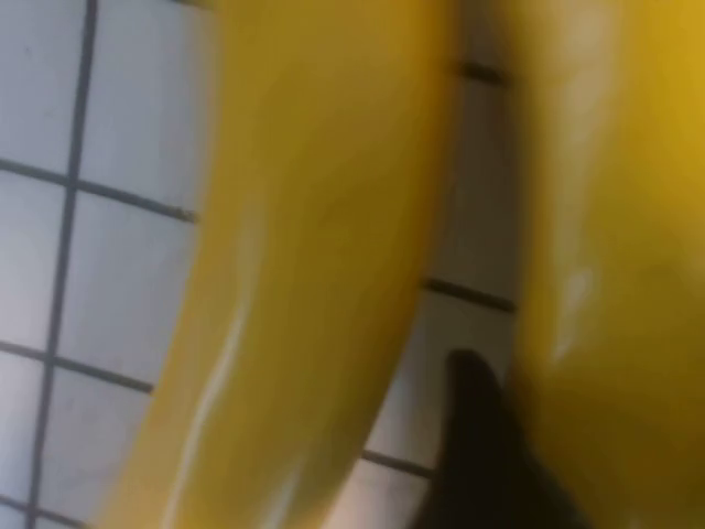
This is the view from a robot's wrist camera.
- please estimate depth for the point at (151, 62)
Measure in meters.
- Approx. 0.15m
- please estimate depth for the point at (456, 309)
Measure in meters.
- Approx. 0.15m
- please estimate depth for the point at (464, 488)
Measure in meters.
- Approx. 0.07m
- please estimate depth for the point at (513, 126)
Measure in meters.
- Approx. 0.14m
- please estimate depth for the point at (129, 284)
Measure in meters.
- Approx. 0.16m
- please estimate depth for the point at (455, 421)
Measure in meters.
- Approx. 0.09m
